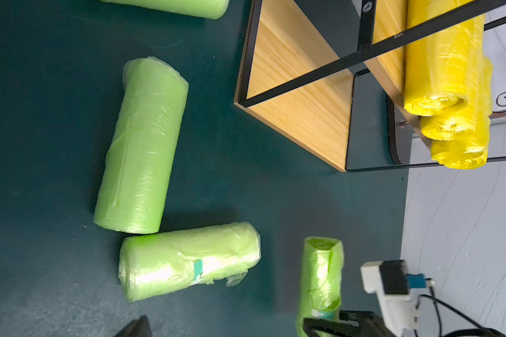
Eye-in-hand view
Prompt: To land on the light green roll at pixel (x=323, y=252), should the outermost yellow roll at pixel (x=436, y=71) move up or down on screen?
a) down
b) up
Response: a)

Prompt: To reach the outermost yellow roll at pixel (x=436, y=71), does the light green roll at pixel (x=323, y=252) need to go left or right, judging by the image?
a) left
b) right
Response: b)

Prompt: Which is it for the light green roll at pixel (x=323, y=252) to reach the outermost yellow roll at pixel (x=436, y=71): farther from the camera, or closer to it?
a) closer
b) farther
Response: a)

